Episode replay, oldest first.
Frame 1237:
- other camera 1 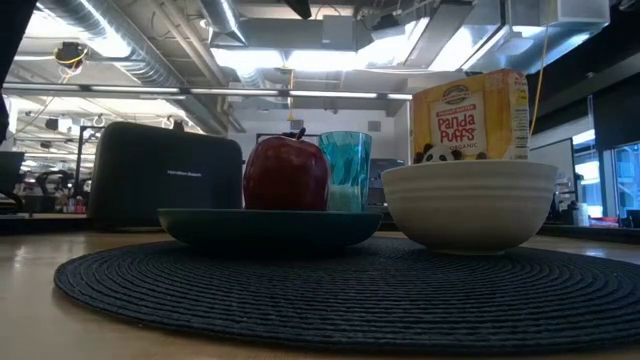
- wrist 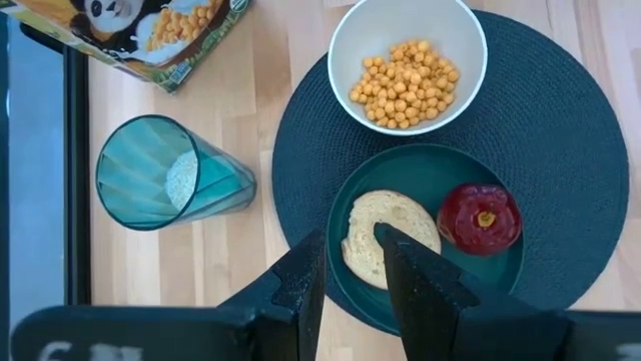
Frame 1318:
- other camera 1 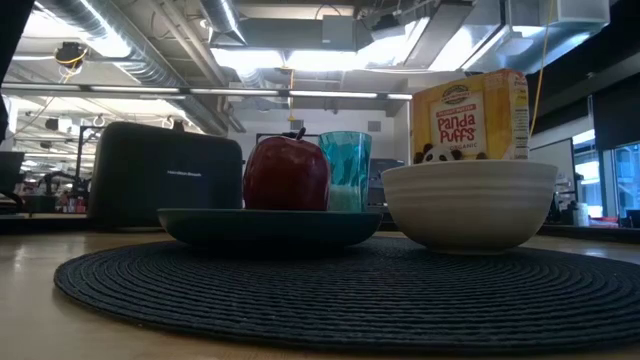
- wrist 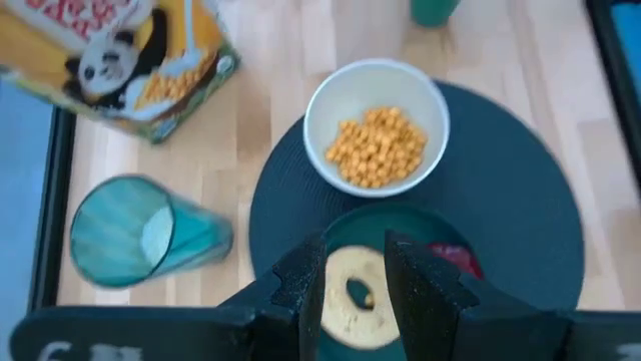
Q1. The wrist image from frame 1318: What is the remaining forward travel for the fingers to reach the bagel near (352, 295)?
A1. roughly 0.194m

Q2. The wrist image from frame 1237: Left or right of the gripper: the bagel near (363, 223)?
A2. right

